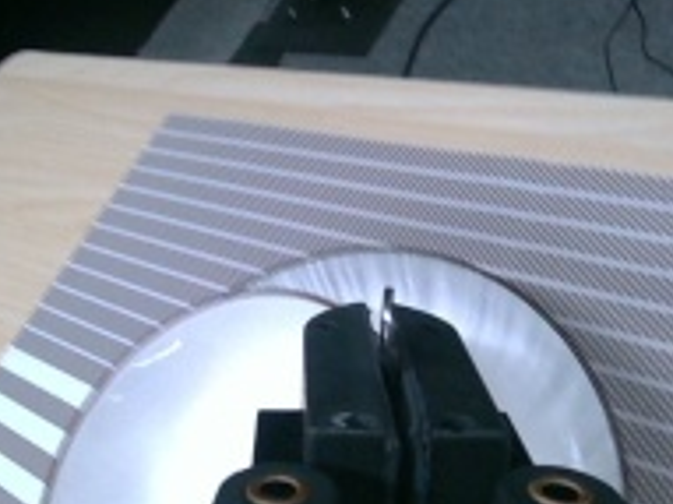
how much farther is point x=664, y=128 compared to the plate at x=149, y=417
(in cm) Relative to the camera, point x=664, y=128 is deeper than the plate at x=149, y=417 by 6.0 cm.
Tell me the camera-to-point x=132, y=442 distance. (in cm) The distance between the lens and point x=132, y=442 is 22.3 cm.
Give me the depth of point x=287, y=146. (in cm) From where the picture was taken, point x=287, y=146 is about 36.6 cm away.
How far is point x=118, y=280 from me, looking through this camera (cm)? The z-distance from the camera to point x=118, y=280 is 36.2 cm.
